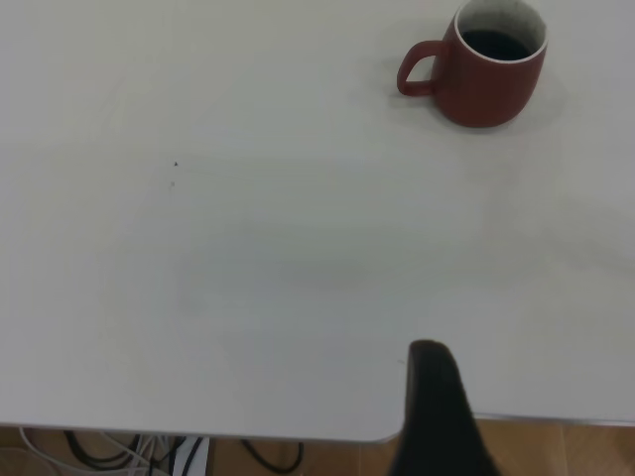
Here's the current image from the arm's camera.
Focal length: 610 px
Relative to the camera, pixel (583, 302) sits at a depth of 0.510 m.
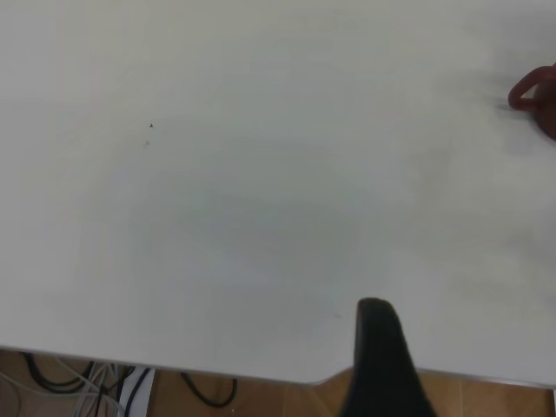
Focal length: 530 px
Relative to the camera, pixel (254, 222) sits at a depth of 0.524 m.
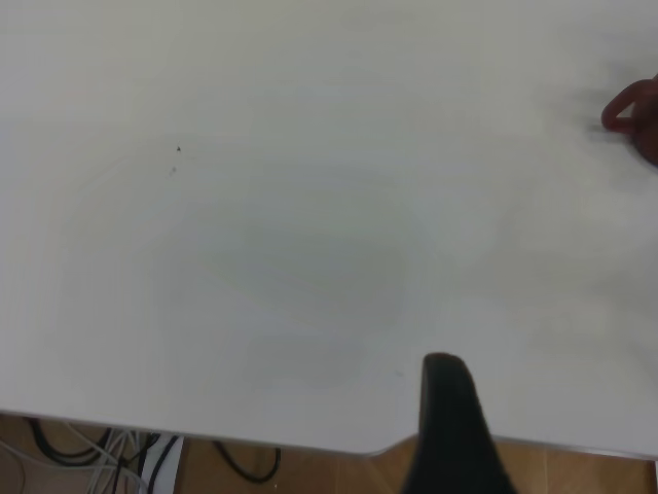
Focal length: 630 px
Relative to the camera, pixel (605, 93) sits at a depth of 0.622 m.
